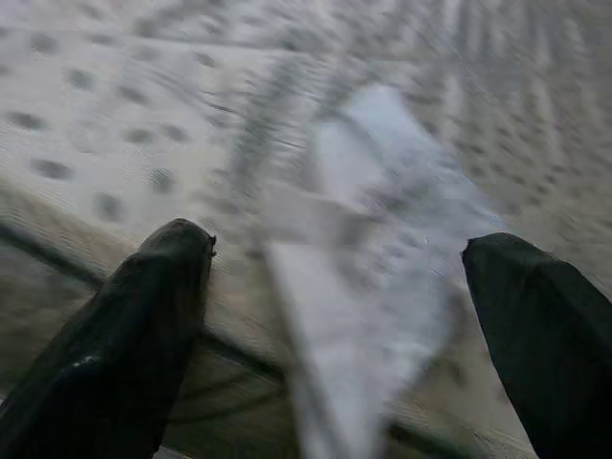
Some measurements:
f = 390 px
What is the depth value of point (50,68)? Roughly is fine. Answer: around 12 cm
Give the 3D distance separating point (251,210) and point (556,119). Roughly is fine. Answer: around 25 cm
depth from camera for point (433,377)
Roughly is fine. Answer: around 12 cm
